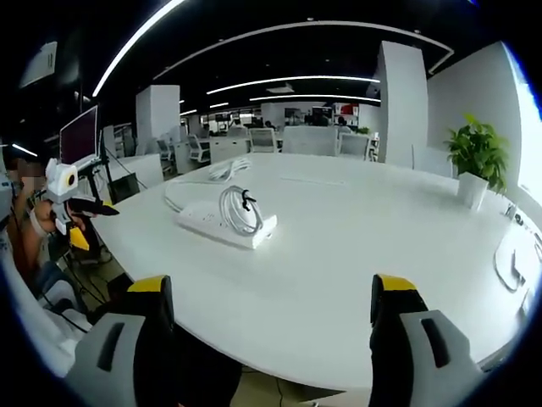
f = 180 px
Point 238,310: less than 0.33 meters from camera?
Yes
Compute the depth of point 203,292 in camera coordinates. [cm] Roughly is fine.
20 centimeters
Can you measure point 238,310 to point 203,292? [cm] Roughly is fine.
5 centimeters
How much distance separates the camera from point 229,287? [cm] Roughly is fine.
21 centimeters
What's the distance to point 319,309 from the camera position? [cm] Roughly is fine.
18 centimeters
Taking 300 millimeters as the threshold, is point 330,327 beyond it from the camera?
No
